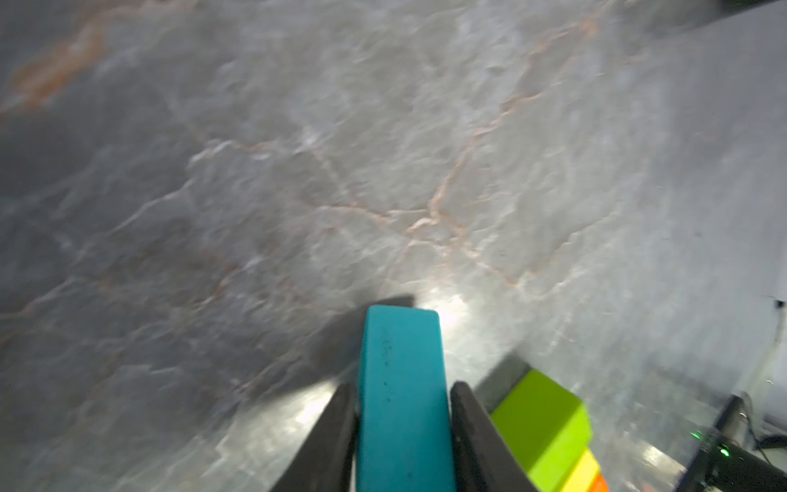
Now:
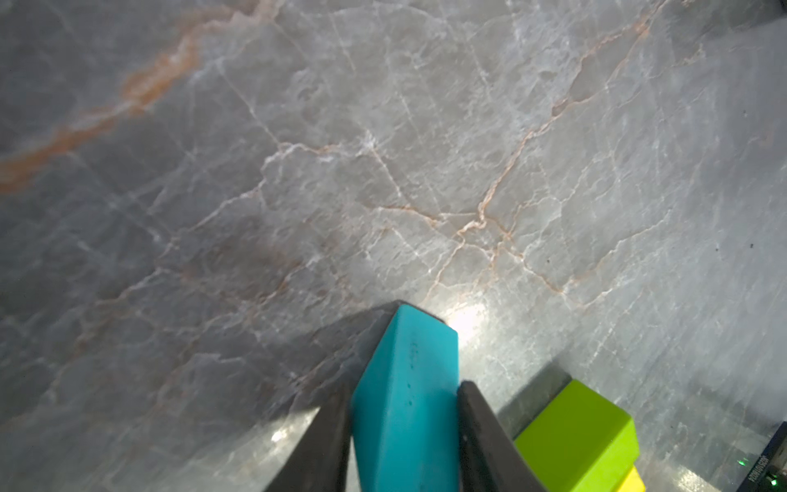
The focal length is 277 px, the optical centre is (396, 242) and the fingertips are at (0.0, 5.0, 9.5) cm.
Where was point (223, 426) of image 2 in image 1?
[158, 440]
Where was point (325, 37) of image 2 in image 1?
[253, 28]
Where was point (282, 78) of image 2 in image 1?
[205, 71]
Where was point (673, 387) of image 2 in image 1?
[629, 370]
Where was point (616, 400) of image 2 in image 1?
[574, 386]
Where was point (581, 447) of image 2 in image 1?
[537, 434]
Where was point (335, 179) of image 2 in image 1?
[272, 178]
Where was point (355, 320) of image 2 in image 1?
[303, 322]
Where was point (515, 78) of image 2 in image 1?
[463, 74]
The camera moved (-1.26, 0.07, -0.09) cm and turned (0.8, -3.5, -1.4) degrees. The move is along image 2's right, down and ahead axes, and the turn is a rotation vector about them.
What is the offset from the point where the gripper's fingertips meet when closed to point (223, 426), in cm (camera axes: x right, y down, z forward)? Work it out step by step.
Same point in image 1: (158, 440)
Lens distortion: small
Without the rotation = (158, 440) rotated by (-0.8, 3.5, 1.4) degrees = (179, 431)
Shift in x = 179 - 223 = -44 px
Pixels from centre = 179 - 396 = -217 px
Depth = (focal length * move right - pixels from centre * move ahead) / shift = (277 * (-1.26) - (-217) * (-0.09)) / (-44) = (-349.02 - 19.53) / (-44) = -368.55 / (-44) = 8.4 cm
Right of the camera ≈ -5.3 cm
Down from the camera ≈ 5.2 cm
From the fingertips = (right, down, depth) - fingertips = (-5.3, 5.2, 8.4) - (0.0, 5.0, 9.5) = (-5.3, 0.2, -1.1) cm
Between the fingers? no
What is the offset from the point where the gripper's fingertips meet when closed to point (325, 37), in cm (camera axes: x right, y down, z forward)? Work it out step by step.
Same point in image 1: (253, 28)
Lens distortion: small
Without the rotation = (253, 28) rotated by (-0.8, 3.5, 1.4) degrees = (280, 37)
Shift in x = 280 - 325 = -45 px
Pixels from centre = 280 - 396 = -116 px
Depth = (focal length * move right - pixels from centre * move ahead) / shift = (277 * (-1.26) - (-116) * (-0.09)) / (-45) = (-349.02 - 10.44) / (-45) = -359.46 / (-45) = 8.0 cm
Right of the camera ≈ -2.1 cm
Down from the camera ≈ -5.5 cm
From the fingertips = (right, down, depth) - fingertips = (-2.1, -5.5, 8.0) - (0.0, 5.0, 9.5) = (-2.1, -10.5, -1.5) cm
Between the fingers? no
